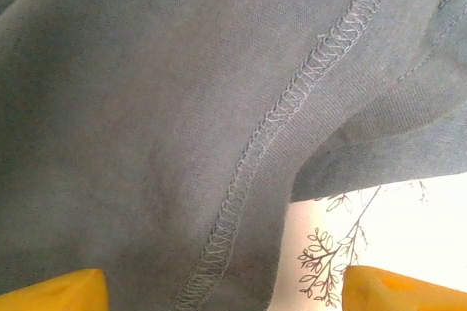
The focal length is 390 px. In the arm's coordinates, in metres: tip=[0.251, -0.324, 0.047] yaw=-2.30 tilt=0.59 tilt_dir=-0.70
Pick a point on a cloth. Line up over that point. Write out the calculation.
Cloth: pixel (124, 74)
Spot straight below the gripper: (225, 273)
Error right in the image ≈ -0.025 m
Error up in the image ≈ 0.054 m
Image right, in the arm's axes = (cos(yaw), sin(yaw)) = (cos(-2.30), sin(-2.30)) = (-0.666, -0.746)
Image up, in the arm's axes = (-sin(yaw), cos(yaw)) = (0.746, -0.666)
Move = error right · image right + error up · image up = -0.025 · (-0.666, -0.746) + 0.054 · (0.746, -0.666) = (0.057, -0.017) m
New position = tip + move = (0.251, -0.324) + (0.057, -0.017) = (0.308, -0.341) m
Distance to move = √(0.057² + (-0.017)²) = 0.059 m
Lined up before the move (within 0.02 m)? 0.059 ≥ 0.02, so no
